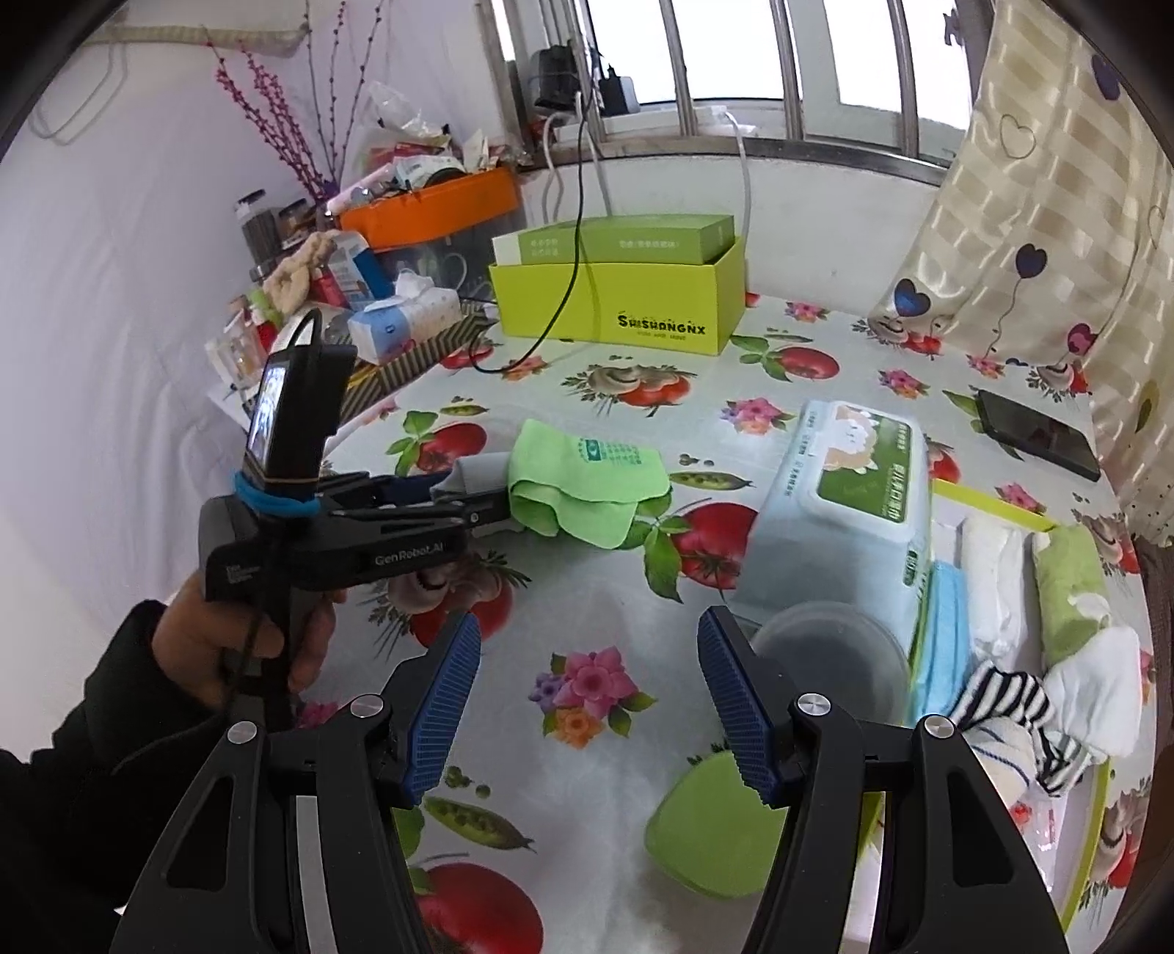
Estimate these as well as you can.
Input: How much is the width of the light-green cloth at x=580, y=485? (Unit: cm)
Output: 9 centimetres
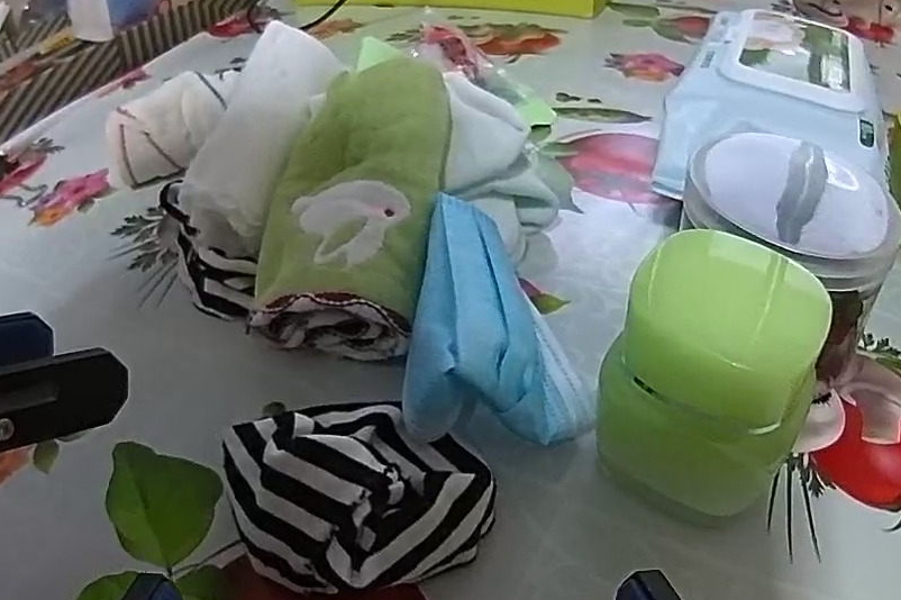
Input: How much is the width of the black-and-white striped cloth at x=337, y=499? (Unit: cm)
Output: 7 centimetres
